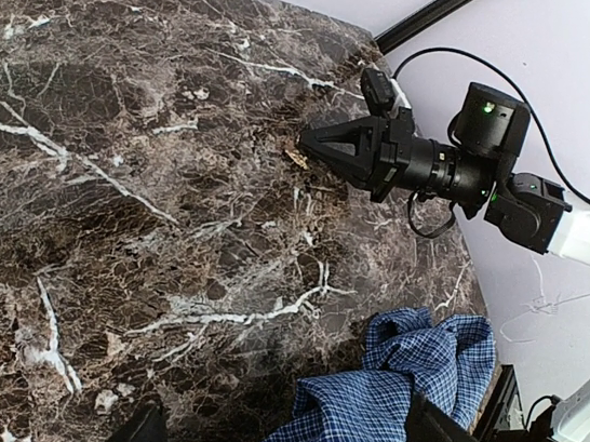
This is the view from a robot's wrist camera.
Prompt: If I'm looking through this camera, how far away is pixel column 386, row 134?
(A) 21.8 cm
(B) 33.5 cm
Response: B

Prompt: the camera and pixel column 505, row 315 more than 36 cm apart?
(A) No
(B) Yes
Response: B

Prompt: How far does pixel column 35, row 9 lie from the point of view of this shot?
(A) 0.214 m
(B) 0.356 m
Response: A

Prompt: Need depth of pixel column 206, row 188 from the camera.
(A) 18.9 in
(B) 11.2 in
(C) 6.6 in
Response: B

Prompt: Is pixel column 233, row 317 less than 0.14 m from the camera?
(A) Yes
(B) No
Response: B

